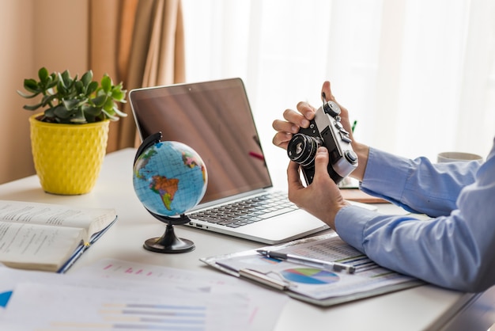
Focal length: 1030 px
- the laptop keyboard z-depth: 1.8 m
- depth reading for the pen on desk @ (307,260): 1.5 m
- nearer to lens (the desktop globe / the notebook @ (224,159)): The desktop globe
